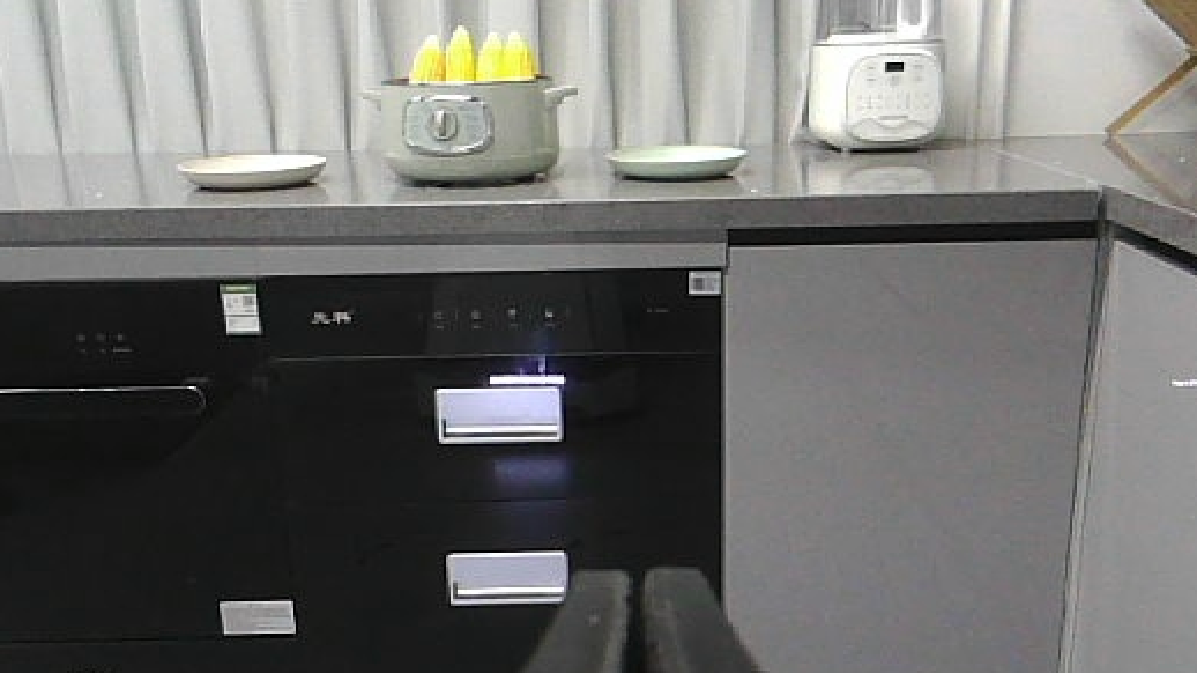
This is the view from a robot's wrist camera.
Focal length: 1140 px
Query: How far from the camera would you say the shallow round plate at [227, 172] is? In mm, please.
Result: 1528
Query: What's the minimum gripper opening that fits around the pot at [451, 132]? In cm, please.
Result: 12.4
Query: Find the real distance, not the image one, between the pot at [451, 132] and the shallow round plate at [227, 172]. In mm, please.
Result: 311
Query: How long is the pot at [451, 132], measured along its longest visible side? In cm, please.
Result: 22.8
